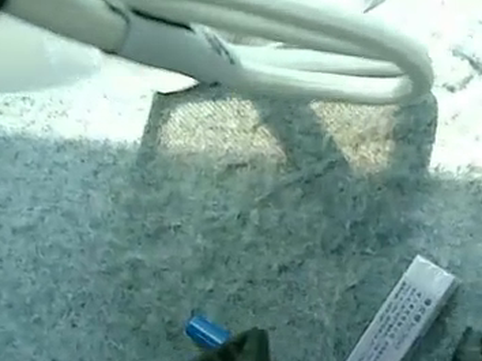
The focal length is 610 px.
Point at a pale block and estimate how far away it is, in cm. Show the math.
Pixel: (391, 338)
Opposite edges: (369, 325), (412, 354)
Apparent span = sqrt((412 - 369)^2 + (354 - 325)^2) = 52 px
Real span: about 1.8 cm
Depth = focal length * real span / apparent span = 610 * 1.8 / 52 = 21.1 cm
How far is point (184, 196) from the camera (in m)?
0.259
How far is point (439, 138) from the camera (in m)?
0.231
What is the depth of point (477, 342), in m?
0.121
